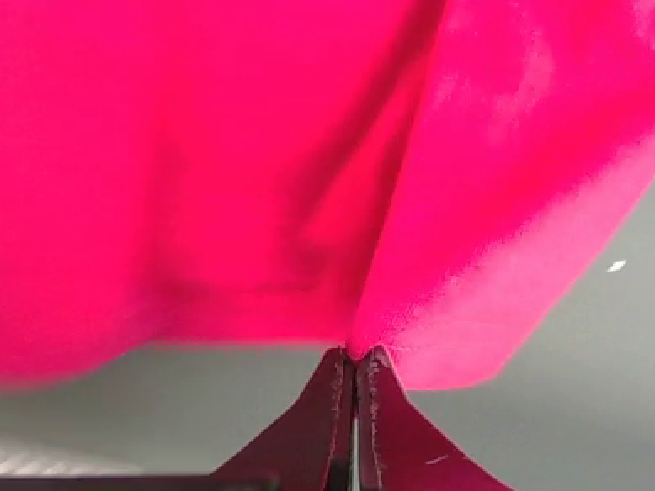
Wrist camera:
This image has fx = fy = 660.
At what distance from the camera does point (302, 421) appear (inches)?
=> ~3.9 in
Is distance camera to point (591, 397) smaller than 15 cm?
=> no
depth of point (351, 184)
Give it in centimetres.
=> ~17.5 cm
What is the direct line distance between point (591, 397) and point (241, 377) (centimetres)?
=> ~12.7 cm
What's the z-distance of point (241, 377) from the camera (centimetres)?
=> ~20.6 cm
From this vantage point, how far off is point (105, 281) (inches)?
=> ~7.1 in
